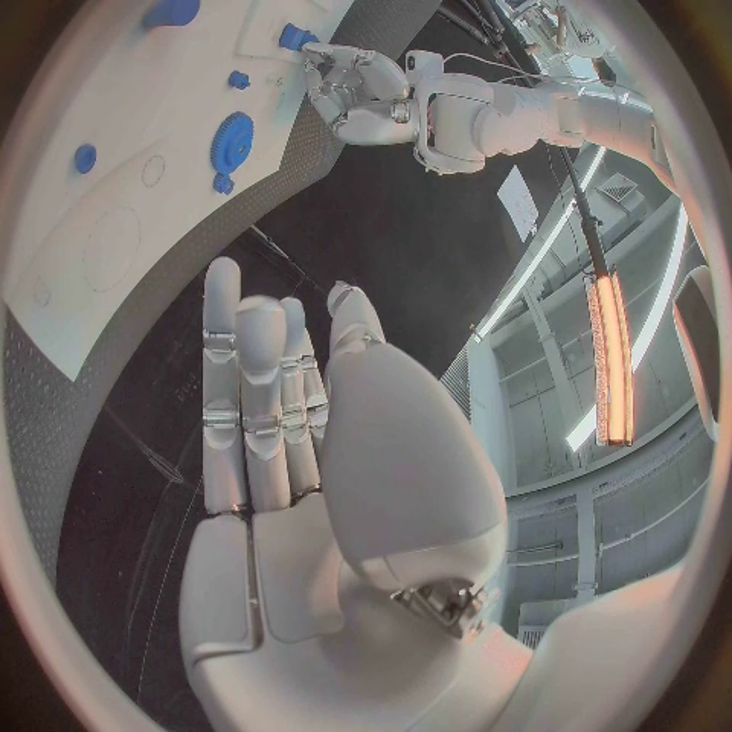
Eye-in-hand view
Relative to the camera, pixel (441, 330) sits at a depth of 41.7 inches.
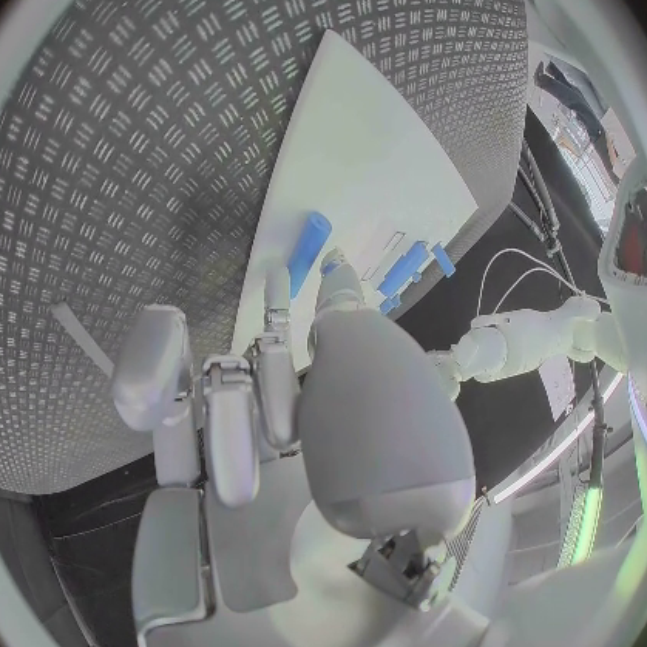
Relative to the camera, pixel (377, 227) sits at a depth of 6.6 inches.
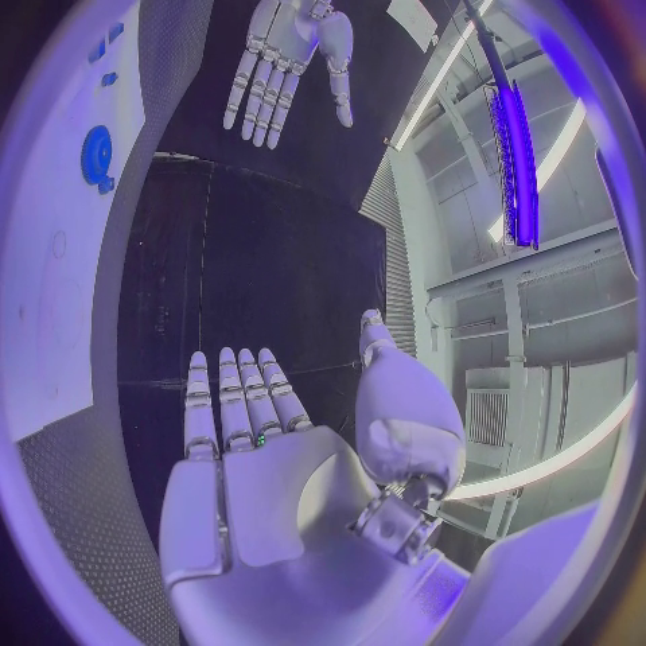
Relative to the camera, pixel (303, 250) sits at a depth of 35.4 inches.
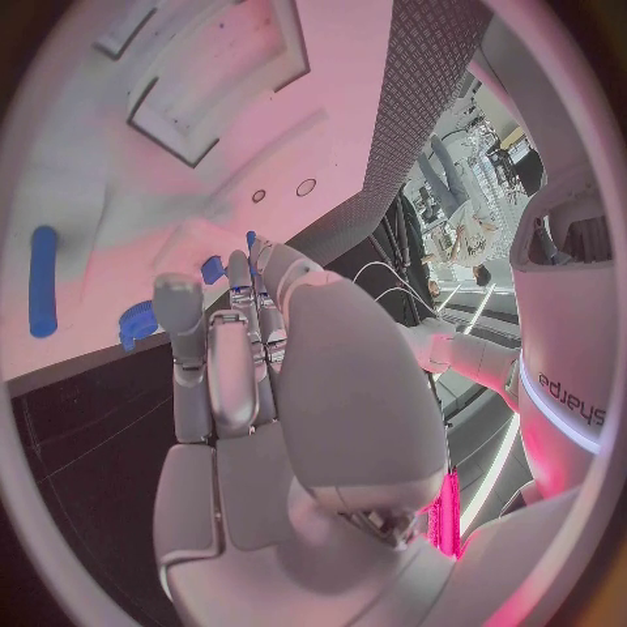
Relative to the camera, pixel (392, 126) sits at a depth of 5.2 inches.
